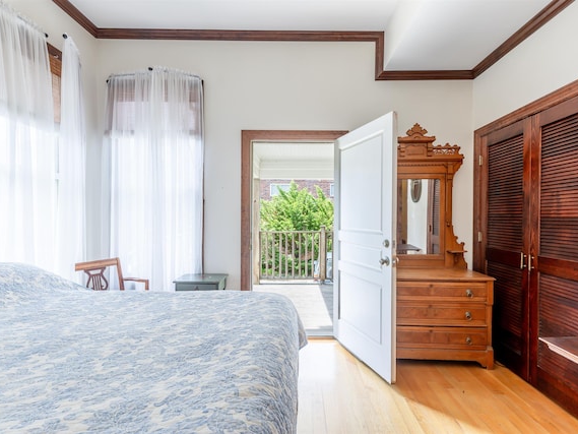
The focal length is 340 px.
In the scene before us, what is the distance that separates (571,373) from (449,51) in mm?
2435

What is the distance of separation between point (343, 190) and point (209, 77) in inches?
64.5

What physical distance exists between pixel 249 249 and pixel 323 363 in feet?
3.92

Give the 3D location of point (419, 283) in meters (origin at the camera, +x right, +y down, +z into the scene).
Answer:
(1.03, 0.52, 2.66)

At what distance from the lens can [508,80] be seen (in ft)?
8.64

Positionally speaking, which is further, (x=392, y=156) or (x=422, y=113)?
(x=422, y=113)

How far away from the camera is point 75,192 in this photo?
2.74 m

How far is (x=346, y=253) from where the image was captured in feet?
10.0

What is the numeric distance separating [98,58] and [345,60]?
231 cm

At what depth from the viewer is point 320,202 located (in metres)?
6.99

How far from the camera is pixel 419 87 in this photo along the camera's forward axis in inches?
124

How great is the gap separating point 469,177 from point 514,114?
0.73 m

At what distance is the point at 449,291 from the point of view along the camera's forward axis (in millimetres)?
2651

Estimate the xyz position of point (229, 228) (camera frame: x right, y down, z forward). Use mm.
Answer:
(-563, 105, 3219)

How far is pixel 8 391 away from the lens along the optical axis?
0.85 meters

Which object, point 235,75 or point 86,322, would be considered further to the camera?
point 235,75

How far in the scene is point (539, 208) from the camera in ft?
7.47

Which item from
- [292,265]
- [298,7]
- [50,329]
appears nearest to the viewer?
[50,329]

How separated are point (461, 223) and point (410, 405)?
5.70 ft

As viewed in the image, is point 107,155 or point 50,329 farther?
point 107,155

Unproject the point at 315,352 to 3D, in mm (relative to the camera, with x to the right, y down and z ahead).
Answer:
(232, 1178, 2956)

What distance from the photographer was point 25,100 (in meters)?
2.21

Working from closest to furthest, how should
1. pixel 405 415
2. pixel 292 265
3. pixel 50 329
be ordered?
pixel 50 329, pixel 405 415, pixel 292 265
